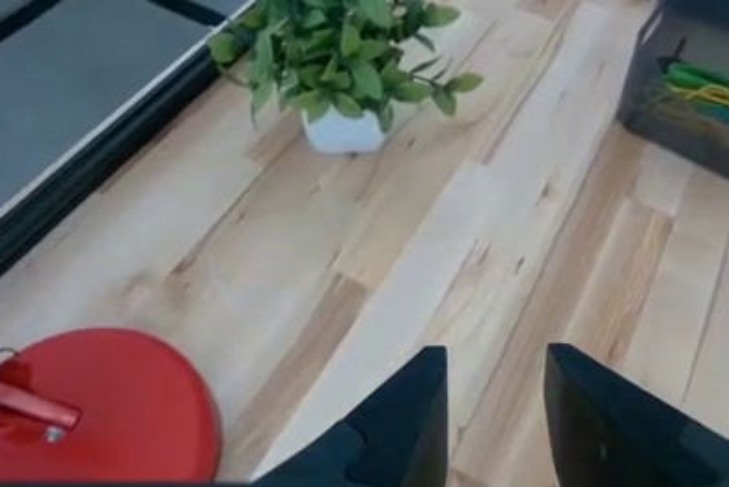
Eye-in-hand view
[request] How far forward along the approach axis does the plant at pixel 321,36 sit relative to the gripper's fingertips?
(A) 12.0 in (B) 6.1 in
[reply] A
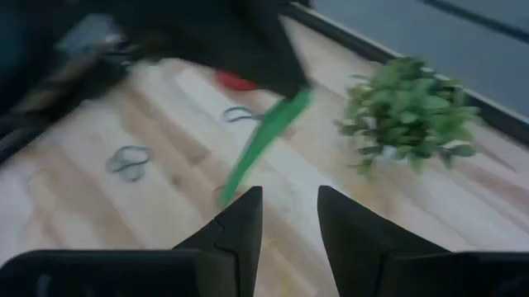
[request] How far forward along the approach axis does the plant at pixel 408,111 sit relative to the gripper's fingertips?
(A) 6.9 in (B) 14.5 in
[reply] A
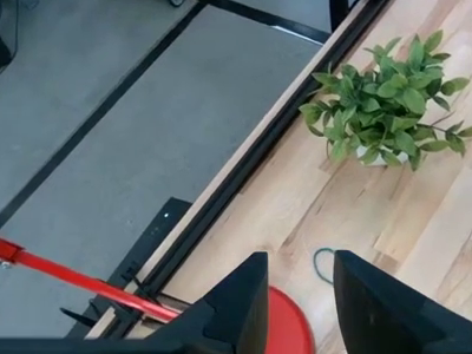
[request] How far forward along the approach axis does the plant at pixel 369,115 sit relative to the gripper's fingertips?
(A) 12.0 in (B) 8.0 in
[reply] A
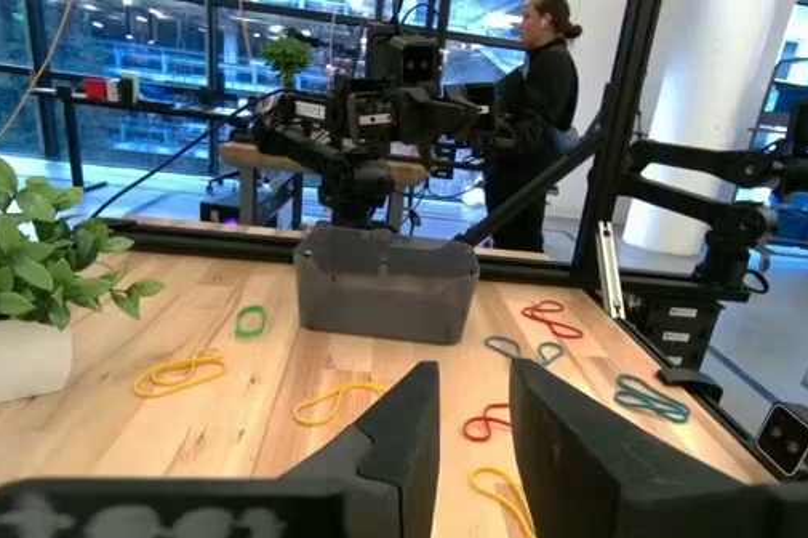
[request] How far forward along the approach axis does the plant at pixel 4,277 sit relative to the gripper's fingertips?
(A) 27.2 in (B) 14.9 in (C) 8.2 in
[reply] C
